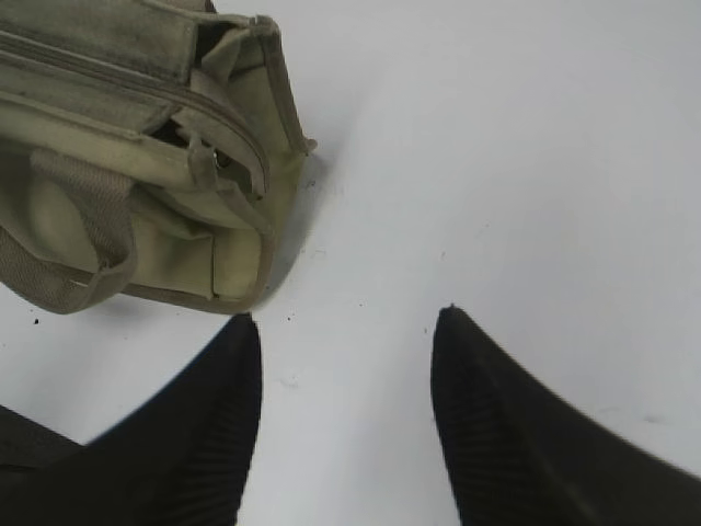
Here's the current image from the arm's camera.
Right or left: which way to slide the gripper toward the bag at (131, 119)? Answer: Left
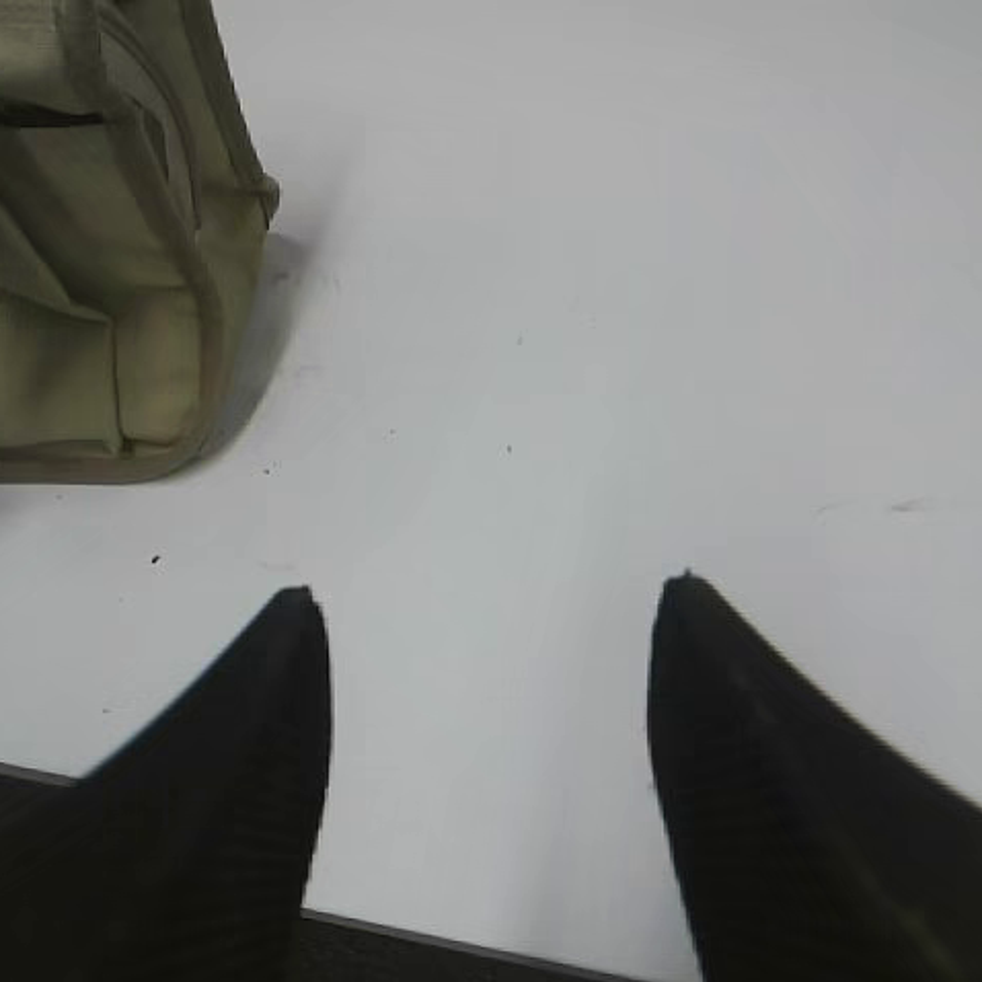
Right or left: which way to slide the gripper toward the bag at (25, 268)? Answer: Left
